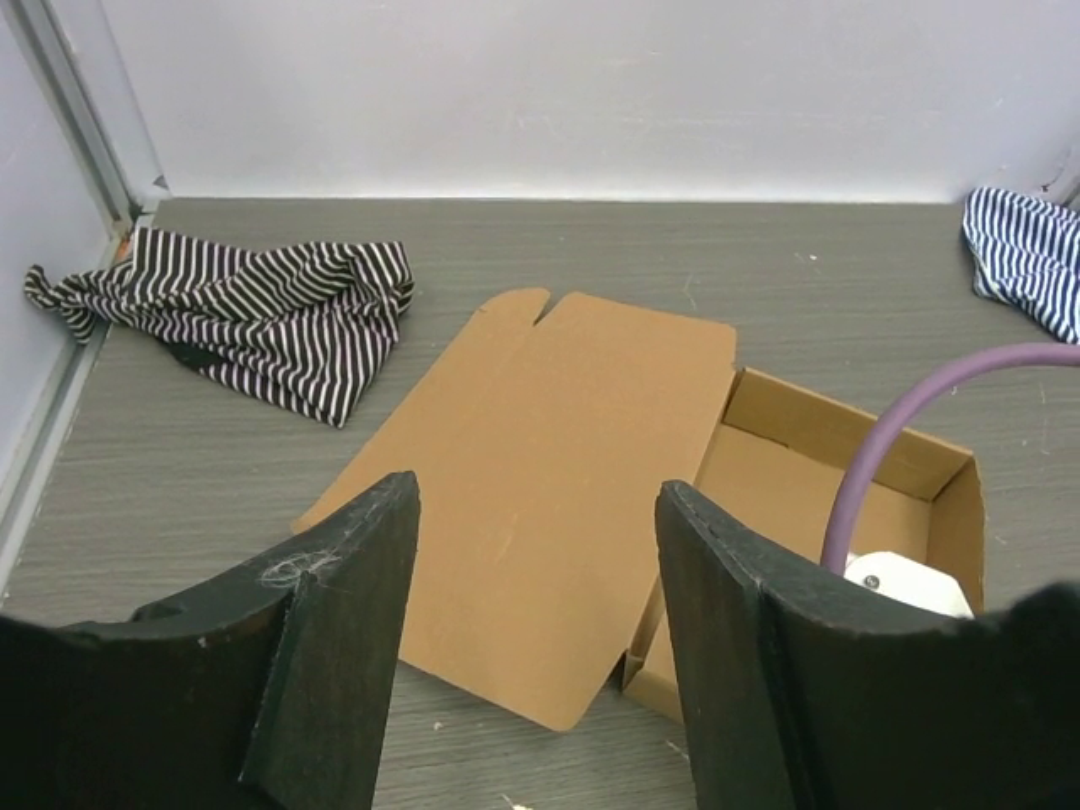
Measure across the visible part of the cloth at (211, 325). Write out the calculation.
Actual span: about 30.7 cm
Edges: (63, 316), (399, 337)
Span in the image = sqrt((399 - 63)^2 + (337 - 316)^2) = 337 px
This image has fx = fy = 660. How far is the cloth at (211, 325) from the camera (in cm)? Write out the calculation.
Depth = focal length * actual span / span in the image = 660 * 30.7 / 337 = 60.1 cm
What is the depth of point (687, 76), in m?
0.695
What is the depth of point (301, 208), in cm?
70.8
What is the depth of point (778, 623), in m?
0.073
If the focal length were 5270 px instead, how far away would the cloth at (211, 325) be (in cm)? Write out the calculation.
Depth = focal length * actual span / span in the image = 5270 * 30.7 / 337 = 480.1 cm
